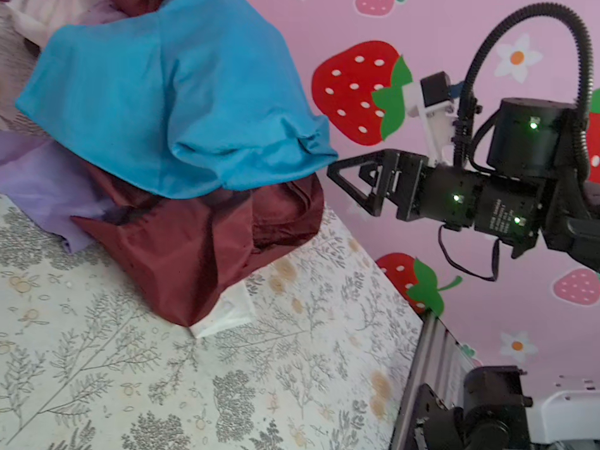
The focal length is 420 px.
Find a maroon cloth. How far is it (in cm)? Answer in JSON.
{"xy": [189, 247], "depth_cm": 39.1}
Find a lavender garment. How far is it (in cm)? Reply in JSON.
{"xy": [25, 164], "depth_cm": 37.8}
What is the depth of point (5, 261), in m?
0.347
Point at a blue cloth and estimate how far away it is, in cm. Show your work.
Location: (168, 93)
Edge pixels: (76, 153), (288, 51)
Span in the image = √((288 - 76)² + (153 - 51)²) = 235 px
True span ≈ 22.3 cm
Depth = focal length × true span / span in the image = 420 × 22.3 / 235 = 39.9 cm
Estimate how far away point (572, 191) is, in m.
0.374
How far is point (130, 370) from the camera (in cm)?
36.3
